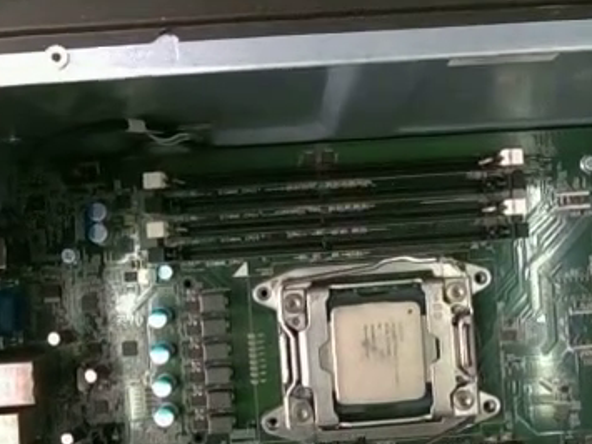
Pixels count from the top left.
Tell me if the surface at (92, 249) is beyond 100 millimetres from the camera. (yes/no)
yes
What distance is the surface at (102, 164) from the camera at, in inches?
11.3
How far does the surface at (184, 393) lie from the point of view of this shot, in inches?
11.0
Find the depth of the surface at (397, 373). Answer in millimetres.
276
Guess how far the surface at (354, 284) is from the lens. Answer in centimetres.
27.9
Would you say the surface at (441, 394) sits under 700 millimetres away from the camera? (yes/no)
yes
